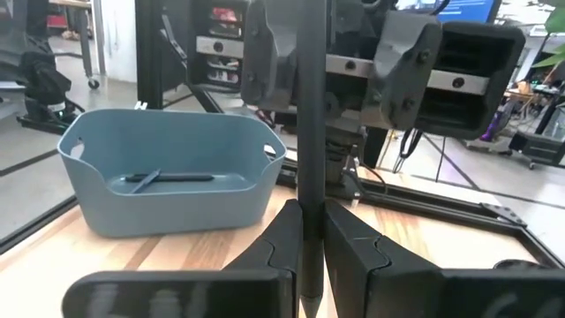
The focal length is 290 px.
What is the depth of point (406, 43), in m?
0.135
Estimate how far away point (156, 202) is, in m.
0.343
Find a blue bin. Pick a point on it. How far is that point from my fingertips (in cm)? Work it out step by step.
Where the fingertips would meet: pixel (311, 209), depth ≈ 10.9 cm
Blue bin: pixel (132, 141), depth ≈ 46.2 cm
Forward = object depth - fingertip depth = 46.2 - 10.9 = 35.3 cm
Right of the fingertips ≈ -25.4 cm
Down from the fingertips ≈ -4.9 cm
Straight-line distance = √(forward² + right² + down²) = √(35.3² + (-25.4)² + (-4.9)²) = 43.8 cm
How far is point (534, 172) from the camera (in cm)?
374.8
